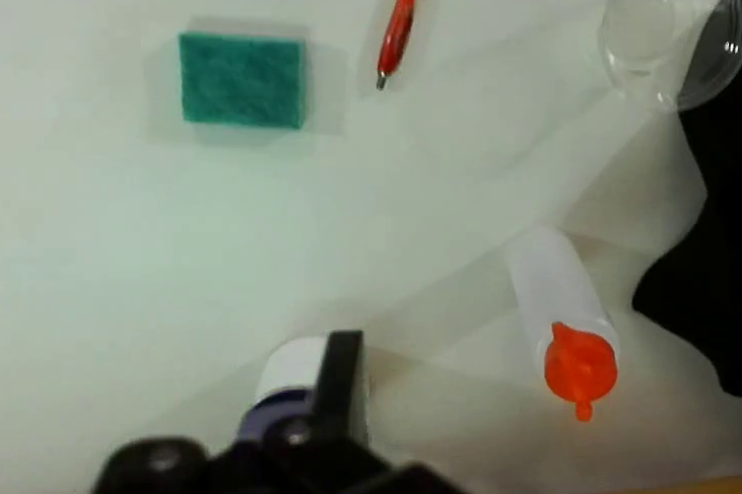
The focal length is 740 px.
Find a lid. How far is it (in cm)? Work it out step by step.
Pixel: (582, 370)
Edge pixels: (544, 363), (613, 385)
Span in pixels = √((613 − 544)² + (385 − 363)²) = 72 px
Real span ≈ 3.9 cm
Depth = focal length × real span ÷ span in pixels = 740 × 3.9 ÷ 72 = 40.1 cm
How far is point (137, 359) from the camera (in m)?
0.61
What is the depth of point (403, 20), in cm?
49.2
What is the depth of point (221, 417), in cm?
64.0
